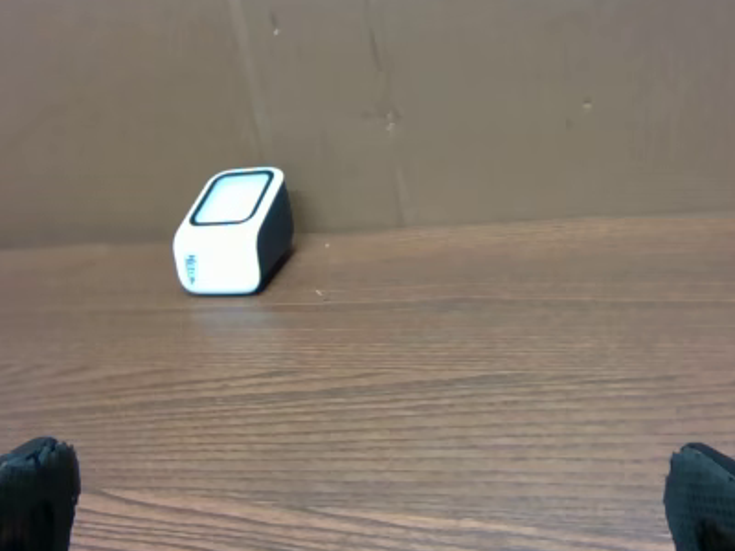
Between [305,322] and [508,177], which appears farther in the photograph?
[508,177]

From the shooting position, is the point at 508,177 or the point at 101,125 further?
the point at 101,125

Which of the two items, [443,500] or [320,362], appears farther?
[320,362]

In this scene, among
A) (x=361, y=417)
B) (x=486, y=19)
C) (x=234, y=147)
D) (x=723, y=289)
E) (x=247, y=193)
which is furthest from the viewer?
(x=234, y=147)

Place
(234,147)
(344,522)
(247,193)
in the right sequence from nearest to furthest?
1. (344,522)
2. (247,193)
3. (234,147)

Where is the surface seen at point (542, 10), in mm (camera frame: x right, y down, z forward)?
(157, -237, 518)

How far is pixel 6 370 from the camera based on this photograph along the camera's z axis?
0.528 metres

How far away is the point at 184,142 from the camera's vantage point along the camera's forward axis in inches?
27.19

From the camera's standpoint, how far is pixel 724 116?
51.8cm

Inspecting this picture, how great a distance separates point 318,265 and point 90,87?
13.87 inches

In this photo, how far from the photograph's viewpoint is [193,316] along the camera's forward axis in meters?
0.558

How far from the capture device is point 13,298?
0.668 m

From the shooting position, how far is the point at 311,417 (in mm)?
400

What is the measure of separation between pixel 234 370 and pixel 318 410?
0.095 m

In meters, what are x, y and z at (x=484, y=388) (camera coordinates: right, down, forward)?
(0.077, 0.075, 0.396)

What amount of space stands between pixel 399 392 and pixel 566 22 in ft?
1.181

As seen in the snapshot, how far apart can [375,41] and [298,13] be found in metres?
0.082

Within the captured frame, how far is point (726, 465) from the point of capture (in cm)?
8.1

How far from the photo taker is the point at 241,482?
361 millimetres

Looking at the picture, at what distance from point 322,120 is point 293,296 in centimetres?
19.8

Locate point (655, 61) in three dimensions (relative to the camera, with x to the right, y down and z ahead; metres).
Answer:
(0.255, -0.190, 0.513)

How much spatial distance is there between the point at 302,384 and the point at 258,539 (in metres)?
0.129

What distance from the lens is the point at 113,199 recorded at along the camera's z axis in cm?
76.2
